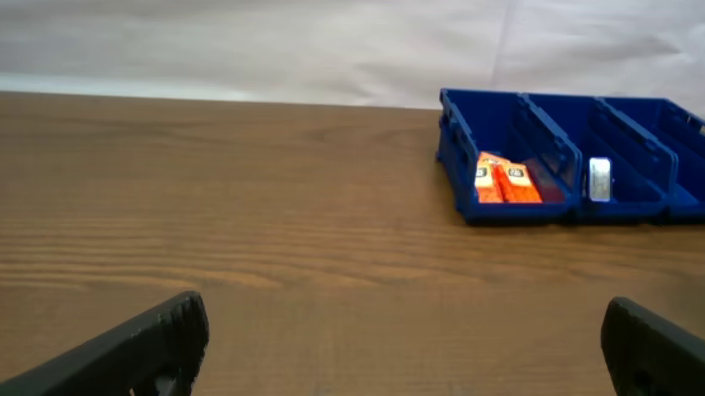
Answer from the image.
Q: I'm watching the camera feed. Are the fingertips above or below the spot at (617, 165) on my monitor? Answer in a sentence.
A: The fingertips appear below the spot at (617, 165) in the picture.
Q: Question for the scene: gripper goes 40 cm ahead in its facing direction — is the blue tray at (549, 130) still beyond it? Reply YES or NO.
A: NO
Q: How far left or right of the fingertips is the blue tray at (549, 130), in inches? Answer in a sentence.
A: Lining my fingers up with the blue tray at (549, 130) takes a sideways move of 5 in to the right.
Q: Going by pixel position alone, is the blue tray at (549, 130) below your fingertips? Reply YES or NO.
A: NO.
